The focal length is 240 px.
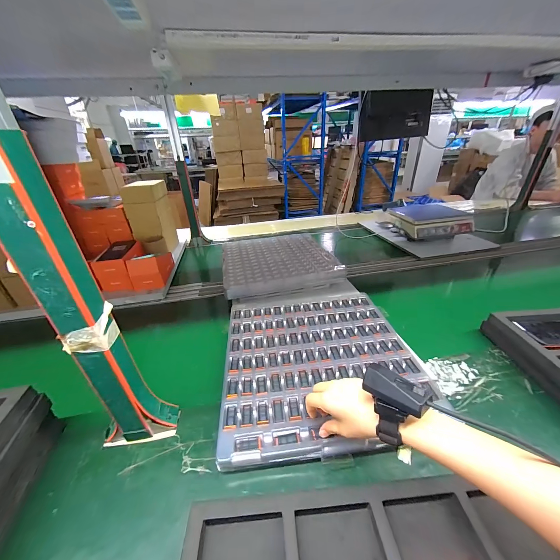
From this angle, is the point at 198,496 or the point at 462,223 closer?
the point at 198,496

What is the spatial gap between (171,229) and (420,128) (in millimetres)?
1362

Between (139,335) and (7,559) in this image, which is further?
(139,335)

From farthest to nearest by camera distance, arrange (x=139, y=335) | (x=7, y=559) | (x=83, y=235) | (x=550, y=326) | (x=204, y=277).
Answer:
(x=204, y=277) > (x=139, y=335) > (x=83, y=235) > (x=550, y=326) > (x=7, y=559)

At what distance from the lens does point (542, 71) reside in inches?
39.81

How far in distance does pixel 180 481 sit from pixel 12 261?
372 millimetres

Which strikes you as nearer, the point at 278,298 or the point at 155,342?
the point at 278,298

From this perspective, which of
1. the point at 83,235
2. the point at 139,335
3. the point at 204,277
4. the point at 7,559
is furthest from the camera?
the point at 204,277

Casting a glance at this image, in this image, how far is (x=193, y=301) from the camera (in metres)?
1.216

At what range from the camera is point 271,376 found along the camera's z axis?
1.592 ft

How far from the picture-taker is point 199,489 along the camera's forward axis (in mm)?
364

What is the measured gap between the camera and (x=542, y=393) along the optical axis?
1.544 feet

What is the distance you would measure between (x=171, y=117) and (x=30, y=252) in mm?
983

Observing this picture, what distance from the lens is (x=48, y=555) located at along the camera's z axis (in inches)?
12.39

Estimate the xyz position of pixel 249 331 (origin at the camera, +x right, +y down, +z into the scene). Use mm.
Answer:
(-77, 128, 609)

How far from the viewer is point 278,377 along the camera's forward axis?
48.4 centimetres

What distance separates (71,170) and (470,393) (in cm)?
144.6

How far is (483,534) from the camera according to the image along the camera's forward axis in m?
0.295

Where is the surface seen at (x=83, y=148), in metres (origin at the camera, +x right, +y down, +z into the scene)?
(-0.762, -0.509, 0.942)

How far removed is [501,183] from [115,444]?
296.5cm

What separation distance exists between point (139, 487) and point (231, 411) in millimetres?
165

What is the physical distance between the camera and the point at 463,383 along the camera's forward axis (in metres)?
0.501

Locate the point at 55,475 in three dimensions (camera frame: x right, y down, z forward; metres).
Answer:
(-0.360, 0.313, 0.388)
